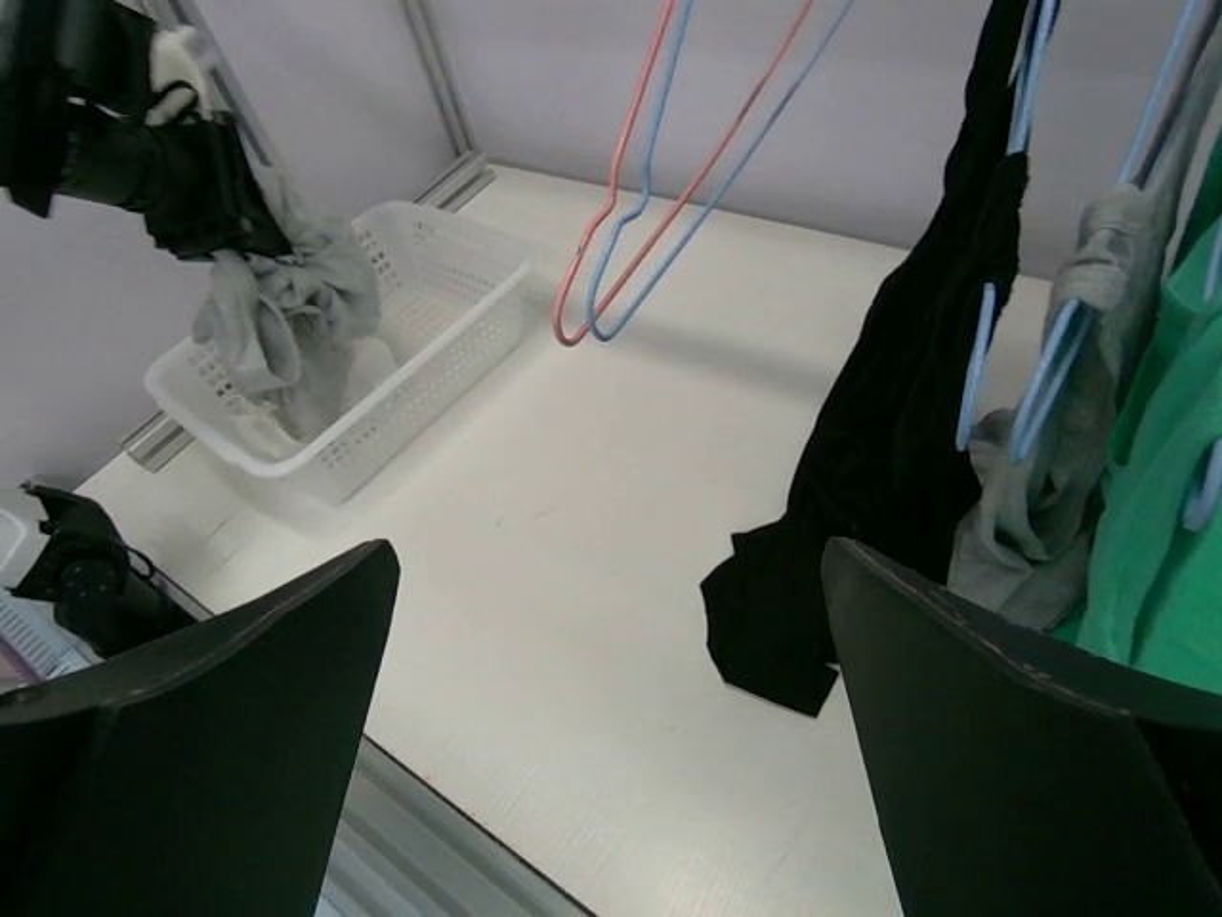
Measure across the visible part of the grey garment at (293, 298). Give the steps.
Actual span ≈ 17.5 cm
Edges: (253, 405), (325, 217)
Span in the image = √((325 - 253)² + (405 - 217)²) = 201 px
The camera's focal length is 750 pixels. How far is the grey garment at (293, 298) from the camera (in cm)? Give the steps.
Distance from the camera = focal length × actual span / span in the image = 750 × 17.5 / 201 = 65.3 cm
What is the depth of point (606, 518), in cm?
65.6
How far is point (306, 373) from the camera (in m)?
0.675
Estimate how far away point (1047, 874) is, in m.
0.074
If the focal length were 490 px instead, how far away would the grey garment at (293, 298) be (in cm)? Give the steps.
Distance from the camera = focal length × actual span / span in the image = 490 × 17.5 / 201 = 42.7 cm
